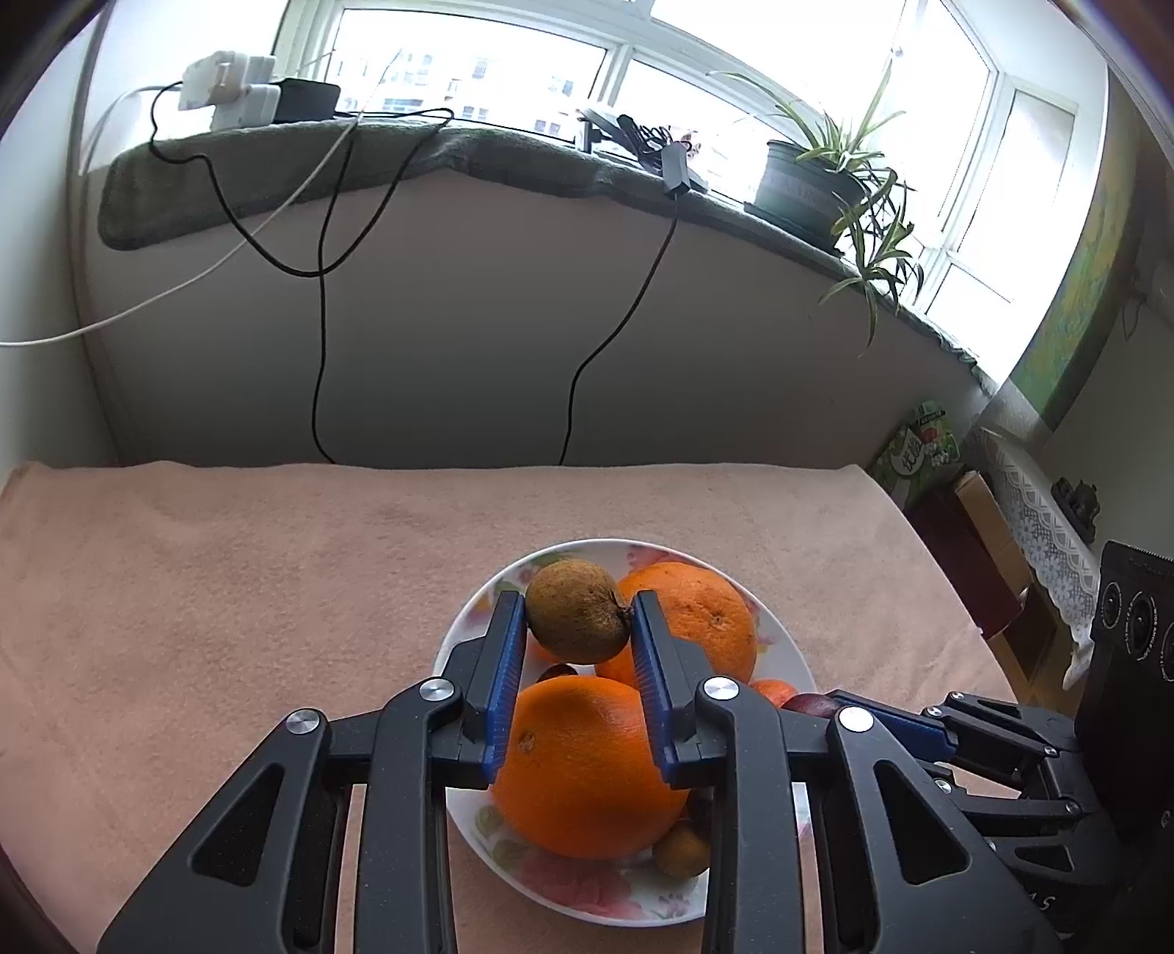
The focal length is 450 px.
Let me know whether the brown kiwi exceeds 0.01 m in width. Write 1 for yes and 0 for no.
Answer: 1
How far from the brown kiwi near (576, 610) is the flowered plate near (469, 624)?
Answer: Around 0.080 m.
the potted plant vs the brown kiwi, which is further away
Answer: The potted plant is further.
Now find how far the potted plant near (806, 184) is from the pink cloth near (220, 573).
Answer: approx 0.635 m
